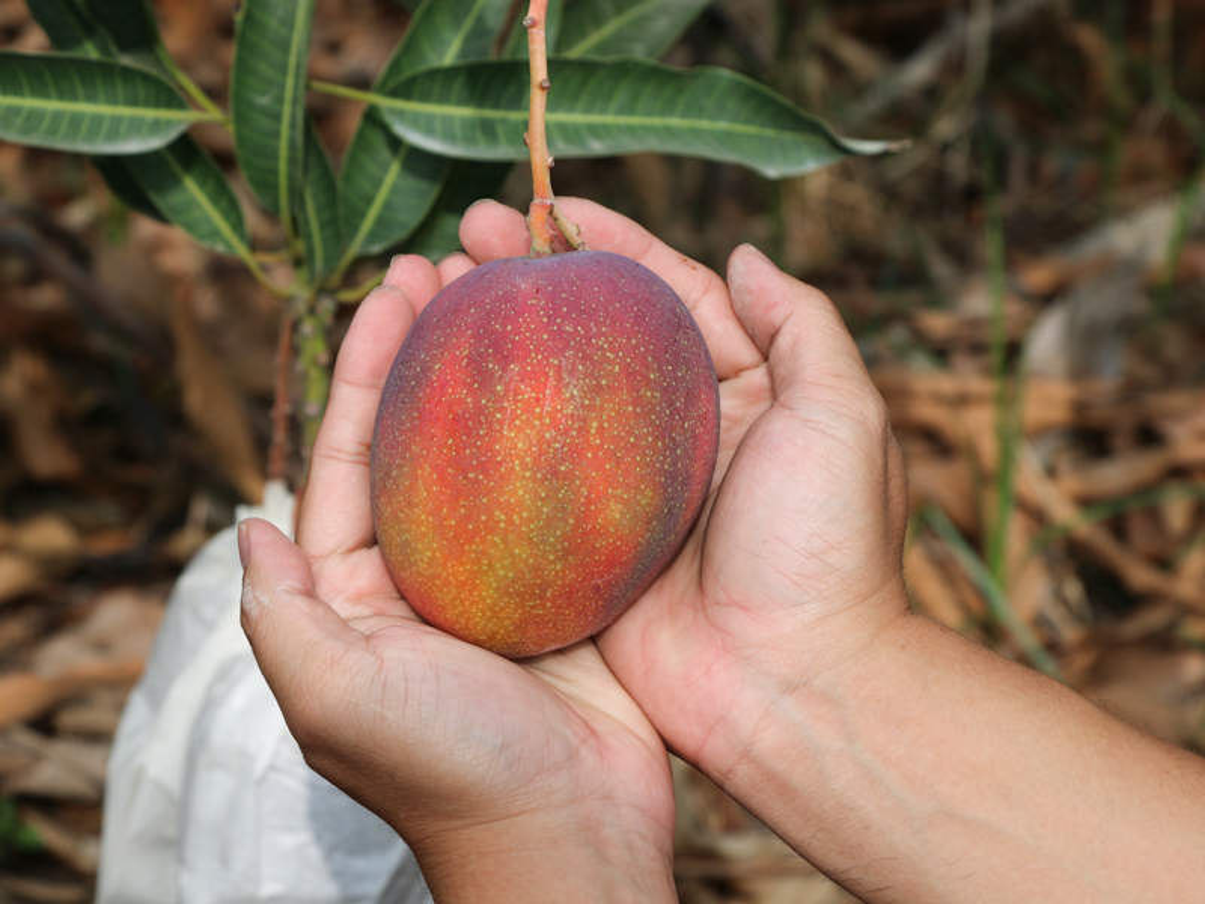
So how long's the green leaf at (616, 115)? Tell me briefly.
Estimated 14.6 centimeters.
Let's figure out how wide the ripe mango at (543, 448) is. Tell me briefly.
8.4 centimeters or so.
Could you tell me the width of the green leaf at (616, 115)? Tell me briefly.
2.7 centimeters or so.
Which one is deeper in the image, the green leaf at (616, 115) or the ripe mango at (543, 448)? Tell me briefly.
I'd go with the green leaf.
